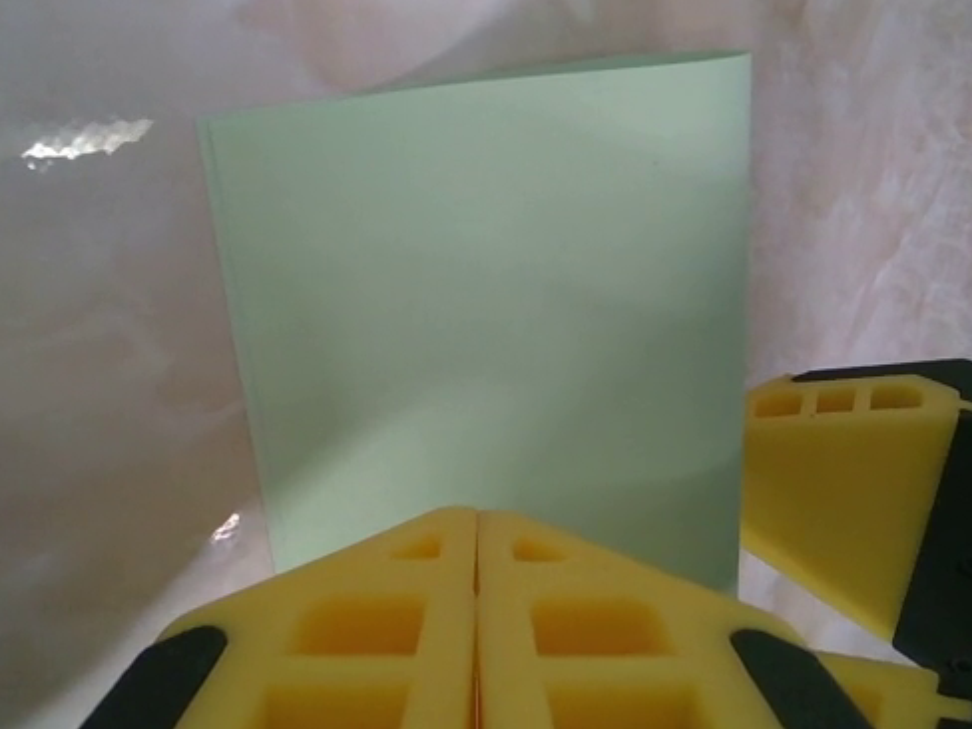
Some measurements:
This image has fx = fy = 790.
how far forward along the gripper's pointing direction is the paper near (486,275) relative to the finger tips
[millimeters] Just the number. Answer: 22
